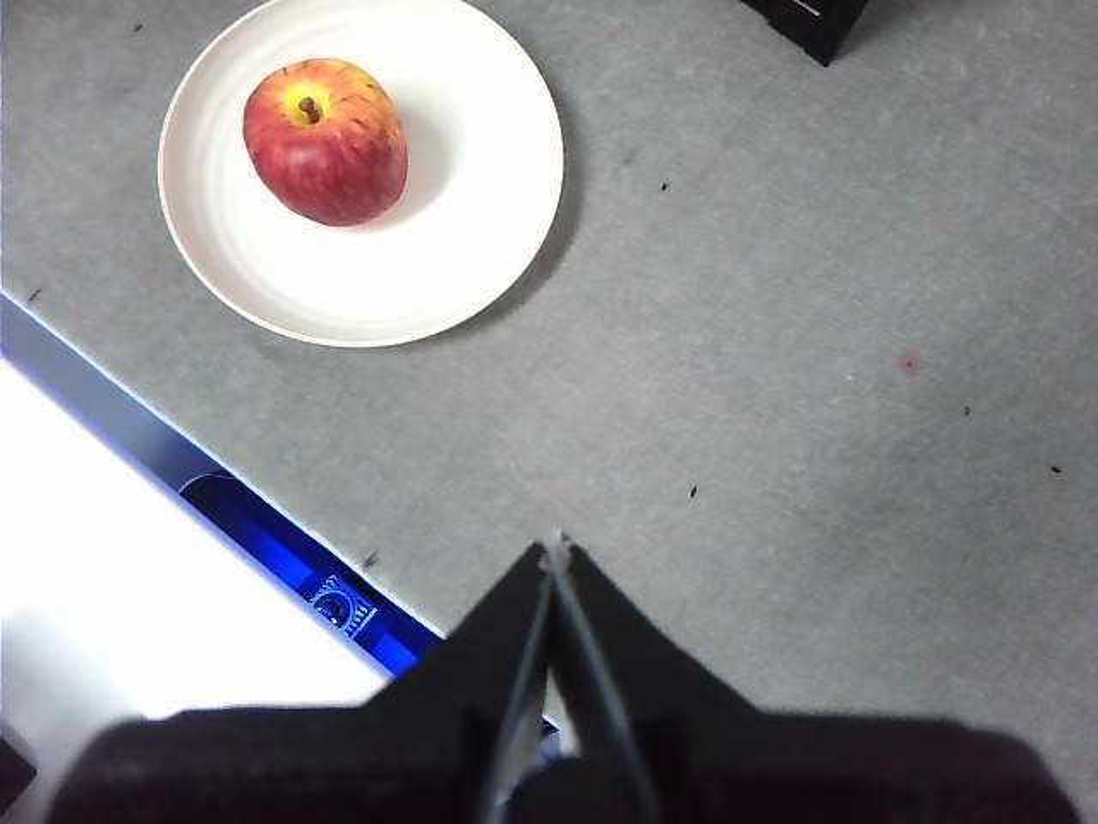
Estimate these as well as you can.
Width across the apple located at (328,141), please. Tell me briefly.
It measures about 2.7 inches.
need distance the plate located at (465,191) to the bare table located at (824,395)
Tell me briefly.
Straight line: 8.5 inches.
